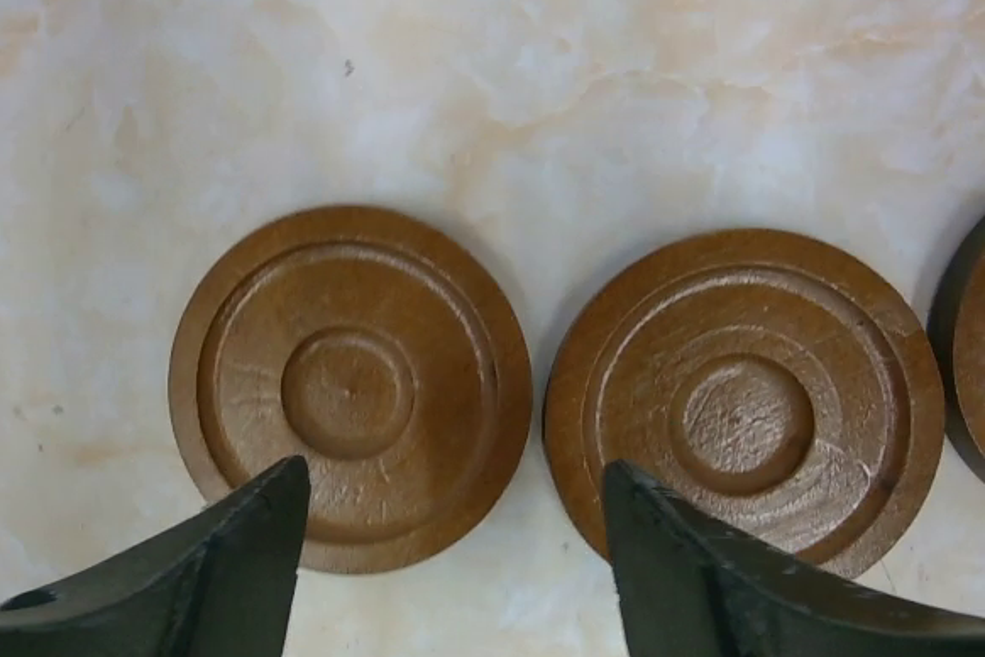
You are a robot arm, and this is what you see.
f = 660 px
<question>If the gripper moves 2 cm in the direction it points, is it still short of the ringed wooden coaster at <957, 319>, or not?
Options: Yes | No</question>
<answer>Yes</answer>
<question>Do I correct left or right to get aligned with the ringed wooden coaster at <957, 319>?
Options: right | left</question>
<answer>right</answer>
